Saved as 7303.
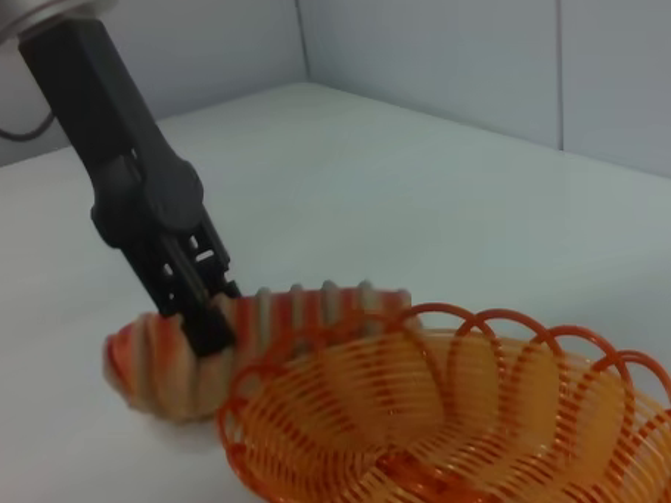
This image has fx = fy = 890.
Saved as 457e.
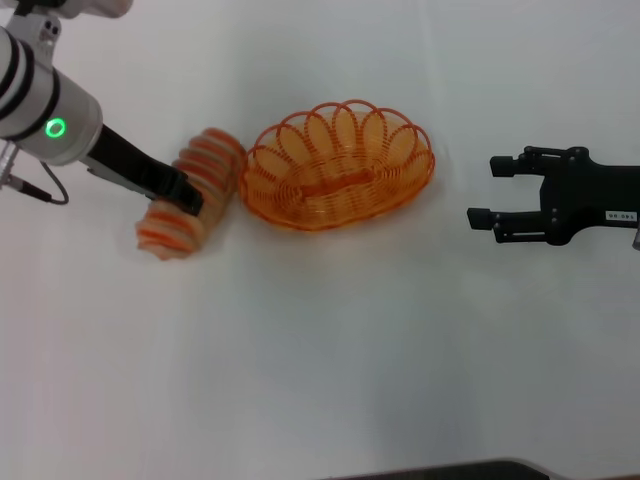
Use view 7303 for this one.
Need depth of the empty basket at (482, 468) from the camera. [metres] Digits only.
0.337
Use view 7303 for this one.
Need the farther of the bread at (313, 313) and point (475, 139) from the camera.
point (475, 139)
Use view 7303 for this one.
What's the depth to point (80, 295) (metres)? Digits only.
0.570
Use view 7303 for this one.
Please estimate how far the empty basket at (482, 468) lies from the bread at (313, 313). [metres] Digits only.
0.109
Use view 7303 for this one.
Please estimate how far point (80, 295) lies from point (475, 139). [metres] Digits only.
0.341
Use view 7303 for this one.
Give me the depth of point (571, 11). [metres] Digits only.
0.624
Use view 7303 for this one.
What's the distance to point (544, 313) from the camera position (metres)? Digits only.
0.461
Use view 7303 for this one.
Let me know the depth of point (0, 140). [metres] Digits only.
0.875
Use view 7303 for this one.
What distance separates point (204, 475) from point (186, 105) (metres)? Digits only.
0.628
